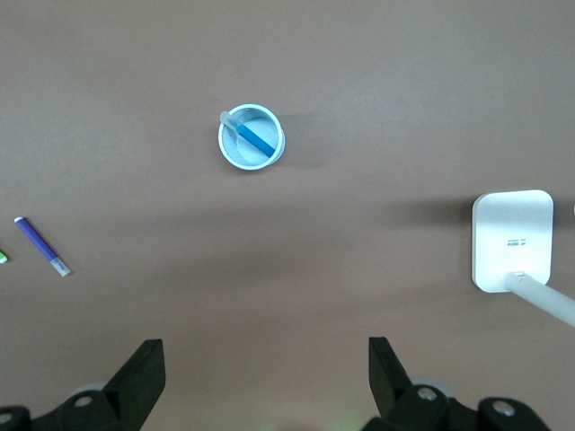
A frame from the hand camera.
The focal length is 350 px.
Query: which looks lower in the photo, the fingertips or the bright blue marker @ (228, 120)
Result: The fingertips.
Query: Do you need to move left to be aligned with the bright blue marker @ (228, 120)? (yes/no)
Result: Yes.
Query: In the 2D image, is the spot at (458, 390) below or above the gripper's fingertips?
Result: Below.
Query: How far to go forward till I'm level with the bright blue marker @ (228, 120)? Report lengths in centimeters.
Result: 33.3 centimeters.
